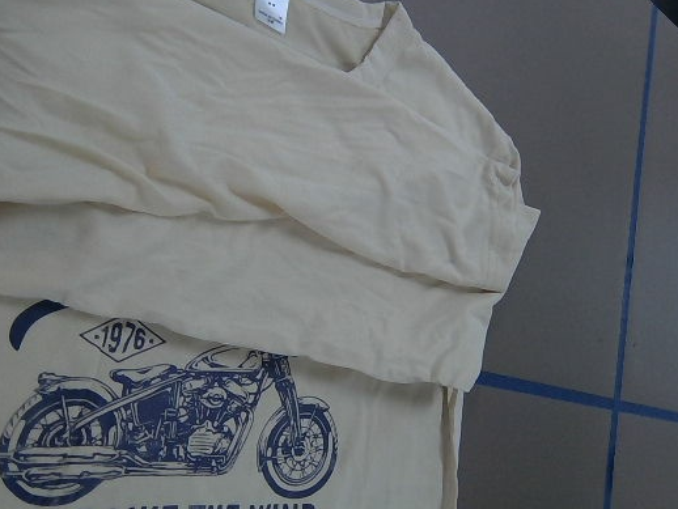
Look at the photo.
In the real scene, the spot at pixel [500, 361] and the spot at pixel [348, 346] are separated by 152 mm, point to point.
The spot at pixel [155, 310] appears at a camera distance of 293 mm.
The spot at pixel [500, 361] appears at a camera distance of 448 mm.
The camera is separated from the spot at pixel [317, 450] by 349 mm.
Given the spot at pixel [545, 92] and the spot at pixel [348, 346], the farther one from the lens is the spot at pixel [545, 92].
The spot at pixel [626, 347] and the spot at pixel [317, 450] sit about 341 mm from each other.
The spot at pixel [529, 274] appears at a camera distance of 473 mm.
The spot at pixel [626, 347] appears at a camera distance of 549 mm.
